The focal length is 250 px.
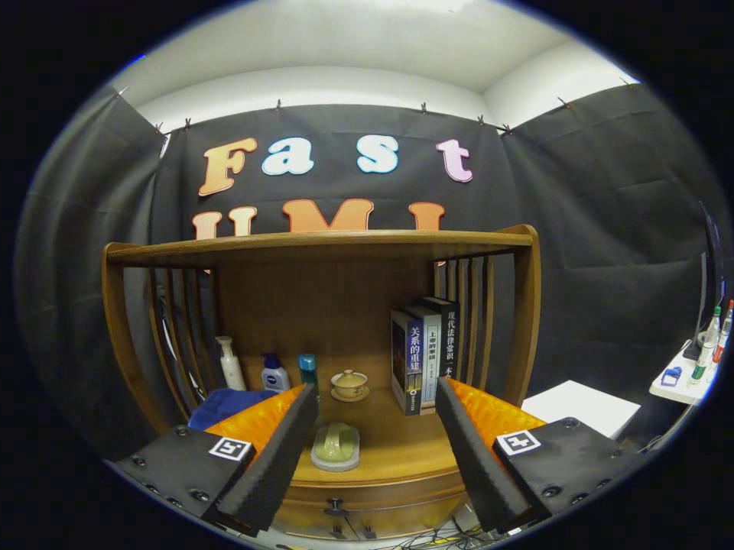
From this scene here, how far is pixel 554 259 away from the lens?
963 mm

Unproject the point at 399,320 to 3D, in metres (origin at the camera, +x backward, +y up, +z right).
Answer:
(-0.495, -0.105, 0.065)

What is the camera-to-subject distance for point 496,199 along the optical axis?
1.147m

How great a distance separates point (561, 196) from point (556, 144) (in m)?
0.374

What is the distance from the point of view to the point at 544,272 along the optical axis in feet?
3.342

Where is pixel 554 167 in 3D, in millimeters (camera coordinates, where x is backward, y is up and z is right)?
(-925, 676, 982)

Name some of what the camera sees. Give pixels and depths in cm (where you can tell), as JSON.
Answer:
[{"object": "white pump bottle", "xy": [229, 363], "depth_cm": 47.2}, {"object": "small dark knob", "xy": [336, 505]}, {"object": "saucer", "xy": [350, 397], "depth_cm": 49.6}, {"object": "white-and-blue bottle", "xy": [273, 373], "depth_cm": 48.7}, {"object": "blue cloth", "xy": [227, 405], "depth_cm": 36.3}, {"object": "teal bottle", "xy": [308, 369], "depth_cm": 48.8}]

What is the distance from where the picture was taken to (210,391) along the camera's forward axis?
40.1 centimetres

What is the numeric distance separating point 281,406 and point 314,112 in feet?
4.439

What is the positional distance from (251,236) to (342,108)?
48.20 inches

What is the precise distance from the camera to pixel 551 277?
38.44 inches

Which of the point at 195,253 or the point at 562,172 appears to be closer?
the point at 195,253

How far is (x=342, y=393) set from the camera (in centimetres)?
49.6

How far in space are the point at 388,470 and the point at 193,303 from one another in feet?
1.672

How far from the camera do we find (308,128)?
3.180 ft

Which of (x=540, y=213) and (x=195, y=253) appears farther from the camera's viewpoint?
(x=540, y=213)

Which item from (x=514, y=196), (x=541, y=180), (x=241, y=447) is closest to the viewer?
(x=241, y=447)

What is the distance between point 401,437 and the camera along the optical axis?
14.01 inches
